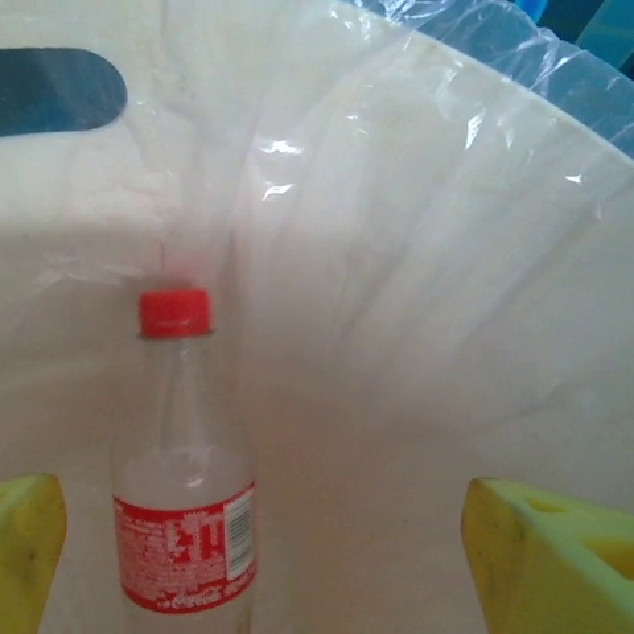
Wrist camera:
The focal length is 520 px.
Could the gripper sweep through the whole left half of the photo and hit the part of the bin at [466, 303]?
=> No.
If I widen the canvas only on the side where the bag liner at [452, 79] lies relative to the gripper, do I extend the left or right edge?
=> Right.
